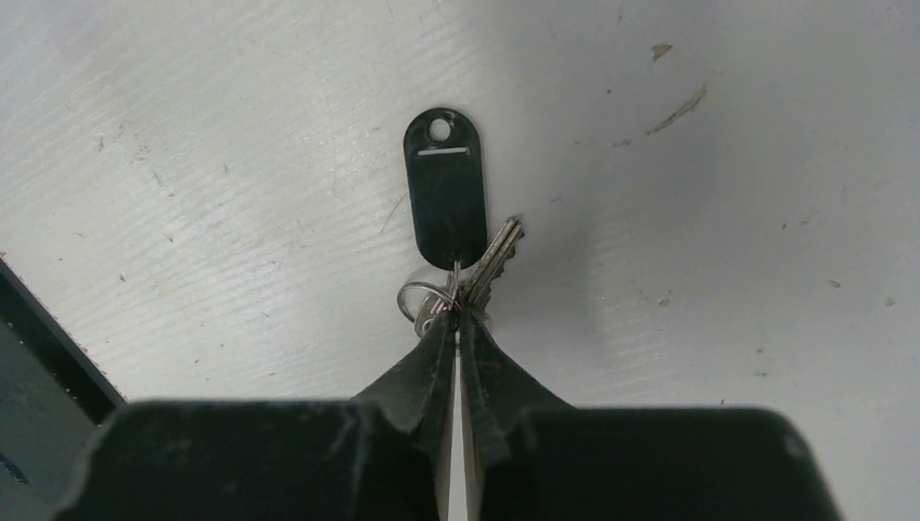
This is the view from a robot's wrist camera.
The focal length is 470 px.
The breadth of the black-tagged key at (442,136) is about 2.2 centimetres.
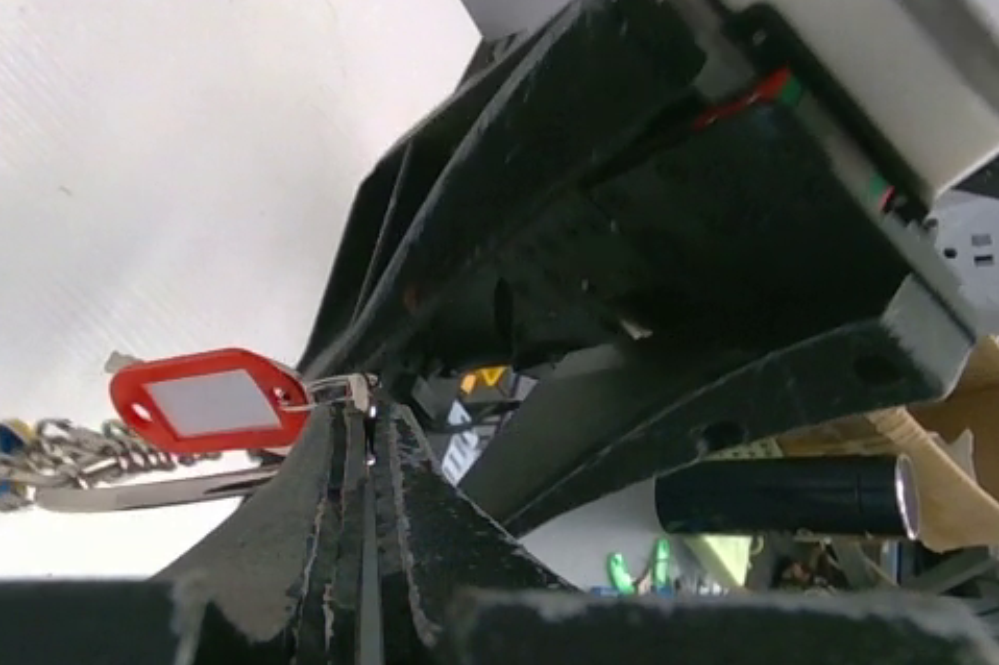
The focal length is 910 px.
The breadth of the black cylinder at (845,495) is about 6.0 centimetres.
